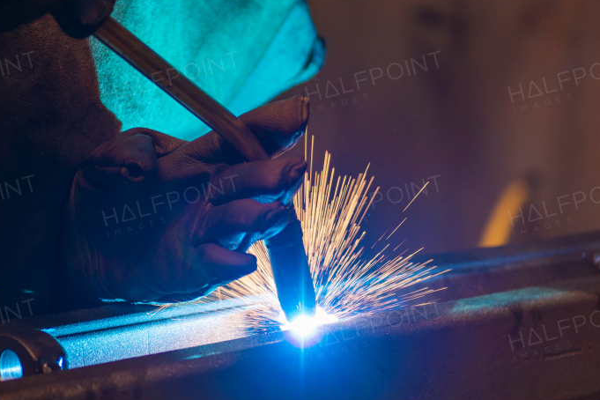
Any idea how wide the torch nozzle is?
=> approximately 0.9 in
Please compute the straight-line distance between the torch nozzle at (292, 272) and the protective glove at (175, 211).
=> approximately 3.2 in
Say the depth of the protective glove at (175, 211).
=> approximately 25.9 in
